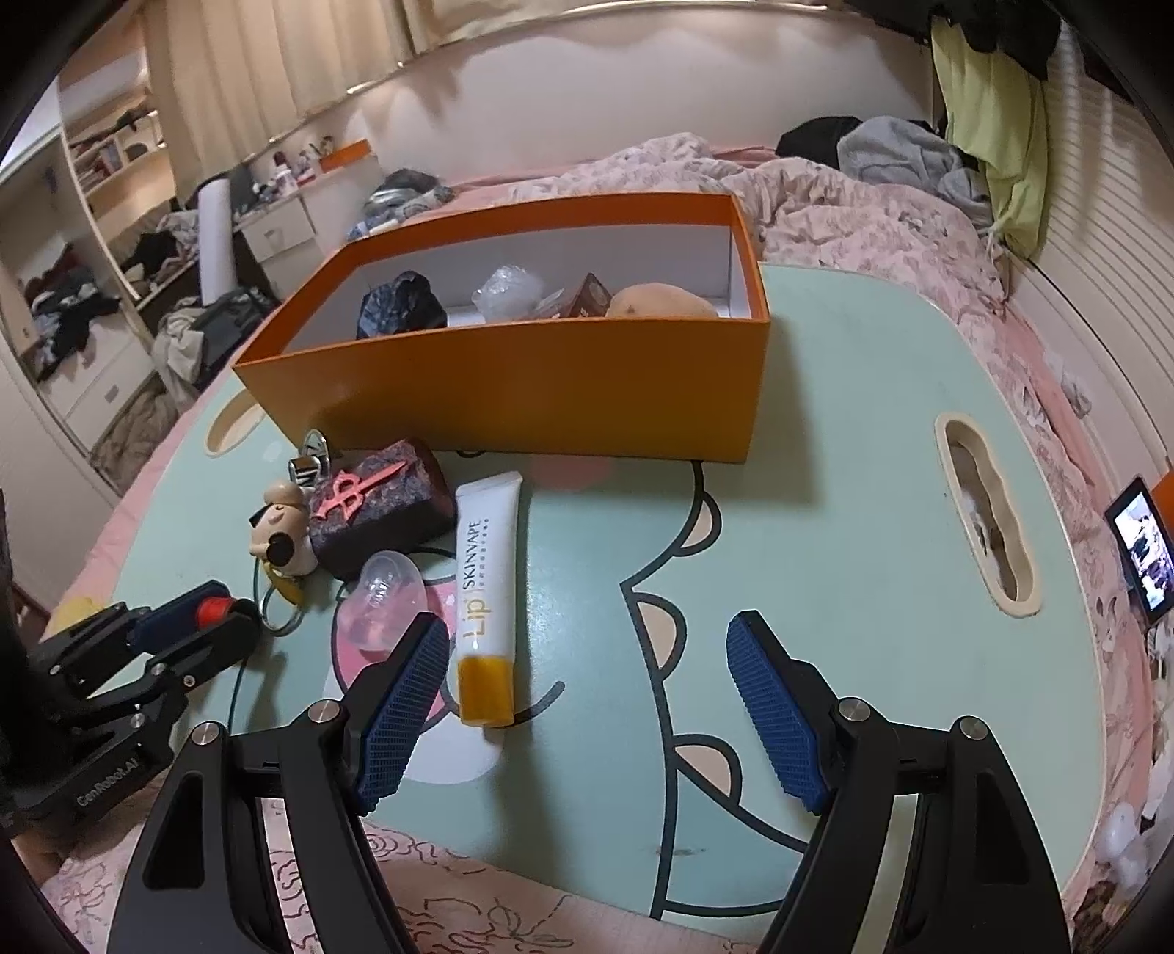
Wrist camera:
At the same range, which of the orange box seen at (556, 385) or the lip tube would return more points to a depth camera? the orange box
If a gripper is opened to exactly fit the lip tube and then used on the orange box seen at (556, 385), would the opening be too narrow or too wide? too narrow
